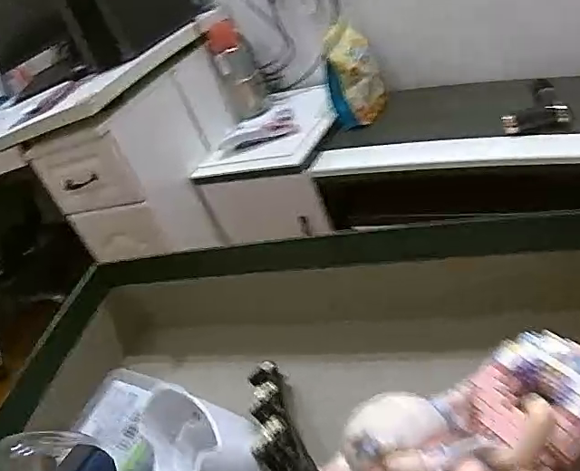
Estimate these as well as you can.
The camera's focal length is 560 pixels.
[INFO] range the point at column 486, row 57 to the point at column 7, row 43 (cm): 141.5
[INFO] the point at column 189, row 9 distance to camera (cm): 132.0
[INFO] nearer of the point at column 506, row 158 and the point at column 406, row 148: point at column 506, row 158
[INFO] est. distance the point at column 406, row 148 to the point at column 558, row 410 (cm): 95.5
[INFO] farther of the point at column 7, row 43 and the point at column 558, row 410: point at column 7, row 43
[INFO] the point at column 98, row 91 z distance from camera (cm): 105.0
[INFO] lens-to-point at column 486, row 57 distance (cm): 118.8
